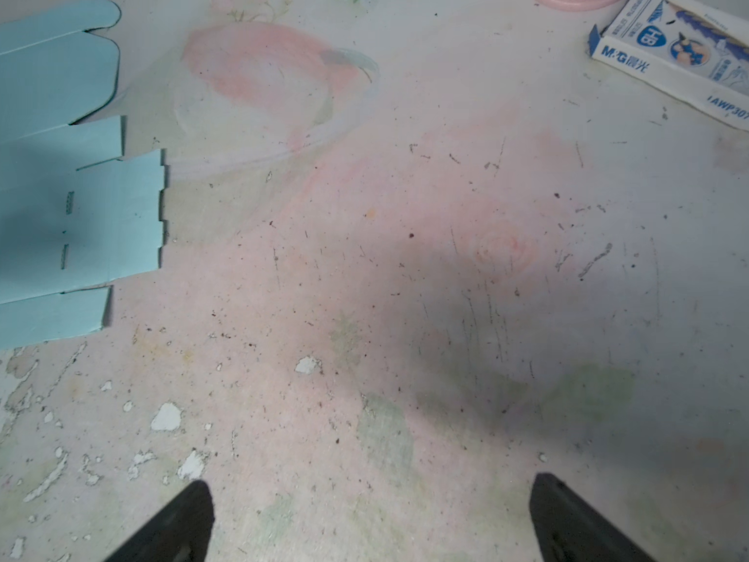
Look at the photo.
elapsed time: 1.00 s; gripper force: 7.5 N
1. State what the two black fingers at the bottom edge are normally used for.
They are normally used for gripping and picking up objects.
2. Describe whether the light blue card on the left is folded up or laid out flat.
Laid out flat
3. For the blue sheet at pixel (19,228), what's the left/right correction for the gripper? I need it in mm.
Roughly 292 millimetres left for the blue sheet at pixel (19,228).
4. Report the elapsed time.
1.00 s
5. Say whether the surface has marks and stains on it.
Yes, the surface is covered in marks and stains.
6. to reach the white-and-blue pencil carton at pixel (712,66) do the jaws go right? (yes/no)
Yes
